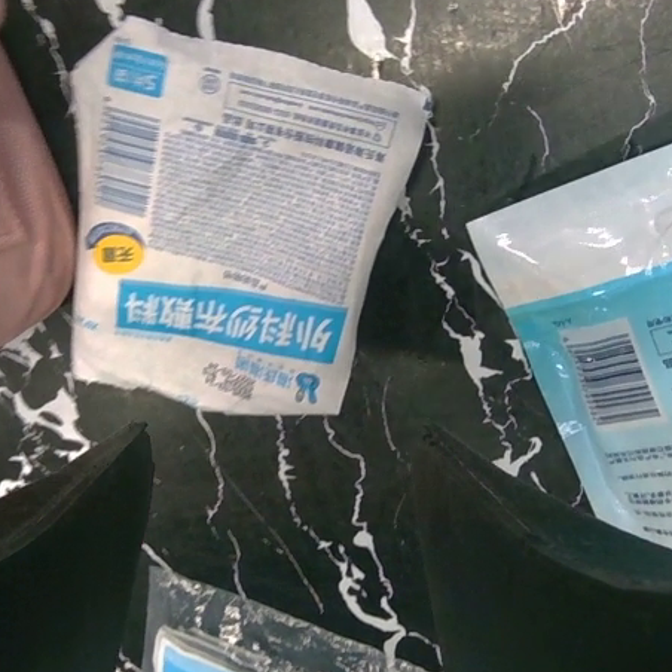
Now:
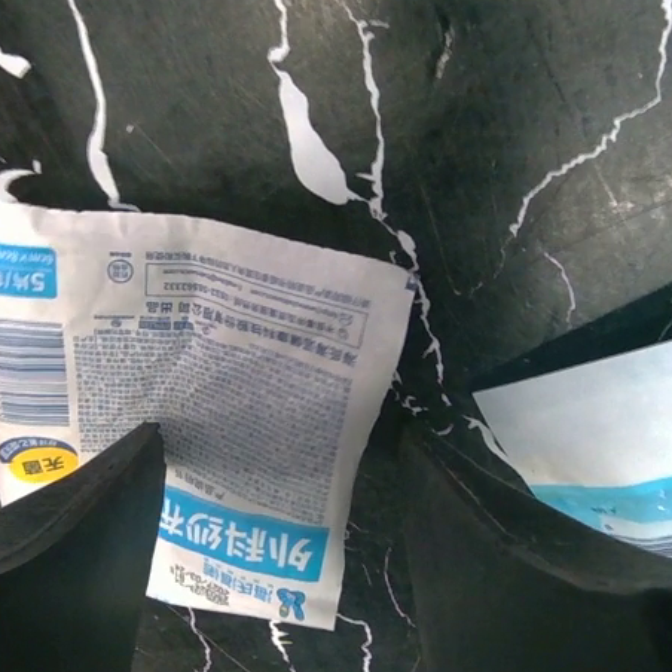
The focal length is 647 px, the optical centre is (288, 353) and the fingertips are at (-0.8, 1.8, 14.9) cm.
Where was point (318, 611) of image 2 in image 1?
[328, 395]
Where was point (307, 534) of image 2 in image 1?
[329, 314]
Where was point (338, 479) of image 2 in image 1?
[360, 263]
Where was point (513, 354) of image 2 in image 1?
[500, 193]
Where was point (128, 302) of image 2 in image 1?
[210, 111]
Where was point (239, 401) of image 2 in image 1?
[288, 202]
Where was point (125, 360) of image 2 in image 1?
[198, 161]
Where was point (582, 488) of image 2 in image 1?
[544, 301]
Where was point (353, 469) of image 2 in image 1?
[370, 262]
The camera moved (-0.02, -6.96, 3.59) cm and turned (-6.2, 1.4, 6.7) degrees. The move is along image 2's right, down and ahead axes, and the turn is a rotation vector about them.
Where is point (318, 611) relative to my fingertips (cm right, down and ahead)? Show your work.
In image 1: (328, 395)
Lens distortion: small
Corrected for the turn = (328, 395) rotated by (6.2, -1.4, -6.7) degrees = (313, 321)
Parallax in y = 321 - 611 = -290 px
Pixels from centre = 321 - 353 = -32 px
Depth = (focal length * move down - pixels from centre * move ahead) / parallax = (647 * (-6.96) - (-32) * 3.59) / (-290) = (-4503.12 - (-114.88)) / (-290) = -4388.24 / (-290) = 15.1 cm
Right of the camera = (x - centre x) * depth / focal length = (318 - 288) * 15.1 / 647 = 0.7 cm
Down from the camera = (y - centre y) * depth / focal length = (611 - 353) * 15.1 / 647 = 6.0 cm
Offset = (right, down, depth) - fingertips = (0.7, 6.0, 15.1) - (-0.8, 1.8, 14.9) = (1.5, 4.2, 0.2) cm
Would the fingertips close on that exact spot? no
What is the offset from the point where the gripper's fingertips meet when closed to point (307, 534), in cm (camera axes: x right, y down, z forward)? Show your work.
In image 1: (329, 314)
Lens distortion: small
Corrected for the turn = (329, 314) rotated by (6.2, -1.4, -6.7) degrees = (305, 240)
Parallax in y = 240 - 534 = -294 px
Pixels from centre = 240 - 353 = -113 px
Depth = (focal length * move down - pixels from centre * move ahead) / parallax = (647 * (-6.96) - (-113) * 3.59) / (-294) = (-4503.12 - (-405.67)) / (-294) = -4097.45 / (-294) = 13.9 cm
Right of the camera = (x - centre x) * depth / focal length = (307 - 288) * 13.9 / 647 = 0.4 cm
Down from the camera = (y - centre y) * depth / focal length = (534 - 353) * 13.9 / 647 = 3.9 cm
Offset = (right, down, depth) - fingertips = (0.4, 3.9, 13.9) - (-0.8, 1.8, 14.9) = (1.2, 2.1, -1.0) cm
Would the fingertips close on that exact spot? yes
